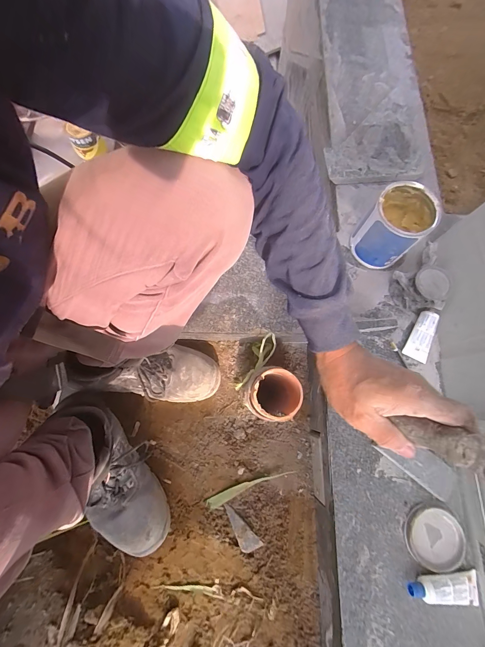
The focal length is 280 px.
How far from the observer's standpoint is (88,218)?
0.233 m

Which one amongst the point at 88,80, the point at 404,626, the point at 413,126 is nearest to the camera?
the point at 88,80

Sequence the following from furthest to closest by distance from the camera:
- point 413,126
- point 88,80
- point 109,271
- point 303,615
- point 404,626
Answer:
point 413,126, point 303,615, point 404,626, point 109,271, point 88,80

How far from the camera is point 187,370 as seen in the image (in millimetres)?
529

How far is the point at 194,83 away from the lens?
6.68 inches

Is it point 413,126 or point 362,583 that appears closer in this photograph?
point 362,583

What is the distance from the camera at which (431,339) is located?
0.518m

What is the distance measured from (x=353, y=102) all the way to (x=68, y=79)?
78.0 centimetres

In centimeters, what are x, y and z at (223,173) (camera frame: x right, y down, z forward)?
(-1.4, -11.1, 21.1)

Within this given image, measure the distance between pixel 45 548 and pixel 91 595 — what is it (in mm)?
103

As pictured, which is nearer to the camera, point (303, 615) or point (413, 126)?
point (303, 615)

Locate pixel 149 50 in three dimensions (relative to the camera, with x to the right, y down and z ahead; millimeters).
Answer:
(-48, -142, 148)

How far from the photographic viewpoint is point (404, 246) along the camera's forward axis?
0.481 m

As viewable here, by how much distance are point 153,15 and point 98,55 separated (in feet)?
0.111

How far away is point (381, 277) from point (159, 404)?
1.682 ft

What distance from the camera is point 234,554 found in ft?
1.711

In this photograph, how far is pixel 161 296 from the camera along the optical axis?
27.5cm

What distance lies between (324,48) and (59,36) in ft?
2.888

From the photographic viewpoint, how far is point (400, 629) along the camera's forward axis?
0.418 meters

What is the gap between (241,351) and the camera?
1.930ft

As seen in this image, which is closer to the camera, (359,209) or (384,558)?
(384,558)

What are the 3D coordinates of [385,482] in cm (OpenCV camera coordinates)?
(23.6, 26.3, 46.8)

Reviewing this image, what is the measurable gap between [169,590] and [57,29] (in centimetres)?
69.5
